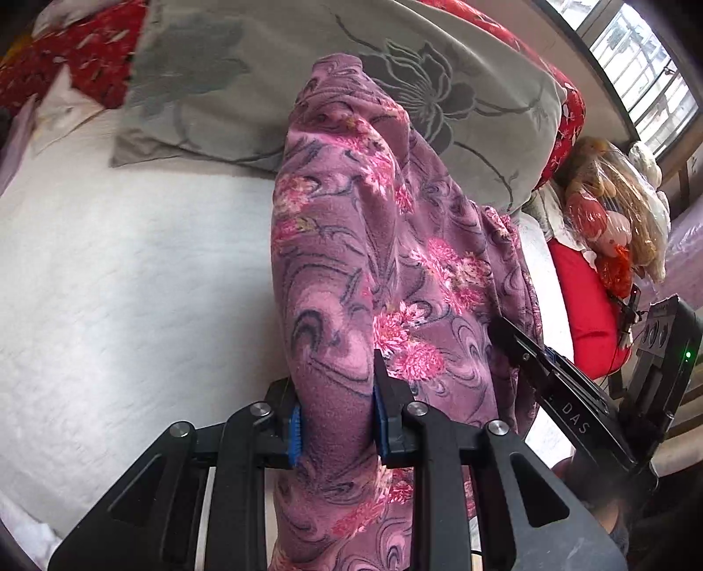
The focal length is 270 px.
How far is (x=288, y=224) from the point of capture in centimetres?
9.8

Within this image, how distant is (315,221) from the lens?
97 millimetres

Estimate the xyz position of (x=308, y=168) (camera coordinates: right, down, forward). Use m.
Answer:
(-0.015, -0.051, 0.106)

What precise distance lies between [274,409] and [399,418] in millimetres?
40

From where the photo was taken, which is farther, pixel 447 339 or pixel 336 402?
pixel 447 339

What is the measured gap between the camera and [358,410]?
84 mm

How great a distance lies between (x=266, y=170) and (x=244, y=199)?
0.051 m

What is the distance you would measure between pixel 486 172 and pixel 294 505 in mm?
434

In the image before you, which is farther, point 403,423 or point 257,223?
point 257,223

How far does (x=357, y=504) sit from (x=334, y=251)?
10.2cm

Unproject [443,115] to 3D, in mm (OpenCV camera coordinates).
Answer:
(128, -223, 276)

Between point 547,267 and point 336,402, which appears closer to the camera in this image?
point 336,402

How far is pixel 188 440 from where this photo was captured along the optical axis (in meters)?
0.061

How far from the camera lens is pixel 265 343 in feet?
0.659

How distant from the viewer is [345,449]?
8.2 cm

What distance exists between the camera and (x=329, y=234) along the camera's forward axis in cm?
9.6

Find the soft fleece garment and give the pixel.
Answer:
(387, 245)

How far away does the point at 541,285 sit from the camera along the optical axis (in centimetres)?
41.5
